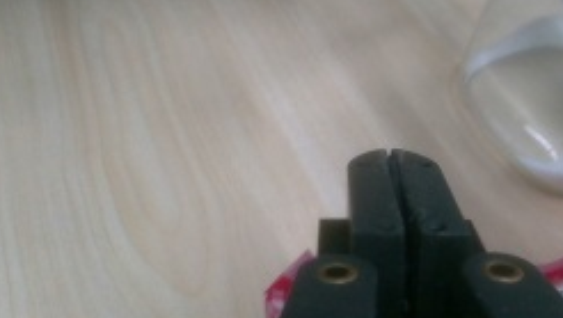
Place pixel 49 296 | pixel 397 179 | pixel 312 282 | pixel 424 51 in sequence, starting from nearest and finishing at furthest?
1. pixel 312 282
2. pixel 397 179
3. pixel 49 296
4. pixel 424 51

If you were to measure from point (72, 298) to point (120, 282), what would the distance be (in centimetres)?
1.3

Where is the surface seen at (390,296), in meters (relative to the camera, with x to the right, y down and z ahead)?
(0.017, 0.021, 0.076)

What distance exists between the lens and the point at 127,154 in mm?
178

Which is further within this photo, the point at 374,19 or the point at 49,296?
the point at 374,19

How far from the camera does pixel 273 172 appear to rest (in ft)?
0.573

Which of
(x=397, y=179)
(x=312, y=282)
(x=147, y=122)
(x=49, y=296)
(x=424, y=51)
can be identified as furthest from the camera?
(x=424, y=51)

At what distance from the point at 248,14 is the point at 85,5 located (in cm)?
6.7

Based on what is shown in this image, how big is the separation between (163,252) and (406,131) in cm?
9.6

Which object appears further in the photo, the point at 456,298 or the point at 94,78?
the point at 94,78

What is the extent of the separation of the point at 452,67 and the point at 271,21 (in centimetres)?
8.0

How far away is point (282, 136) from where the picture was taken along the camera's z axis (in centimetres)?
18.3

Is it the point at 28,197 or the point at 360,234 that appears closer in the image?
the point at 360,234

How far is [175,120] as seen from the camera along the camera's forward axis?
0.187 metres

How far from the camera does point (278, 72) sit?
0.656 ft

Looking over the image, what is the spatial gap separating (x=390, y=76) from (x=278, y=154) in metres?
0.060

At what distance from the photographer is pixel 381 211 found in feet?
0.270

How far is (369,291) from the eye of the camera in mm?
65

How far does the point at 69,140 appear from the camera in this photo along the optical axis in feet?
0.594

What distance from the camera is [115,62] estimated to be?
20.1 cm

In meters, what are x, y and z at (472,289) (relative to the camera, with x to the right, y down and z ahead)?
(0.026, 0.018, 0.064)

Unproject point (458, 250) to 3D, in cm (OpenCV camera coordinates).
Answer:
(2.7, 1.4, 7.4)

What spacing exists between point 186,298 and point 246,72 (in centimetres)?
9.1
